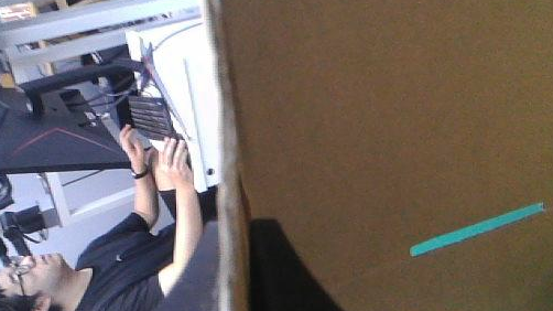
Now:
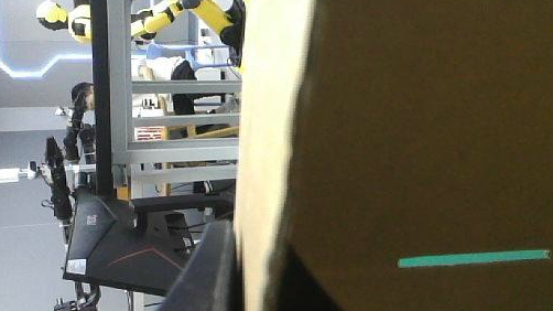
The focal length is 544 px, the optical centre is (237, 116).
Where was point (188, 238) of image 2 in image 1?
[91, 112]
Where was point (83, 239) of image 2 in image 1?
out of view
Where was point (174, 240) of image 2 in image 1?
[76, 117]
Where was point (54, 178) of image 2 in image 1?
out of view
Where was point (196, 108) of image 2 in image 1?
out of view
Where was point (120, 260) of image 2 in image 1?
[25, 146]
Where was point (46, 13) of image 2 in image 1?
out of view
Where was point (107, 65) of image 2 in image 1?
out of view
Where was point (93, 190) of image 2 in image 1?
out of view
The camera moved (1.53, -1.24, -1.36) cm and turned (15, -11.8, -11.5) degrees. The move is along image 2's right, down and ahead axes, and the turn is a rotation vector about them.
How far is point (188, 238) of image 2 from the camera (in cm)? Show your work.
In image 1: (91, 112)
Lens distortion: small
Without the rotation = (91, 112) rotated by (-15, 11.8, 11.5) degrees = (193, 237)
Parallax in x = 193 − 188 = 5 px, too small to triangulate
Depth ≈ 163.6 cm
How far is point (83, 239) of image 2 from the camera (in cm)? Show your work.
In image 1: out of view, so can't triangulate
Depth ≈ 154.5 cm
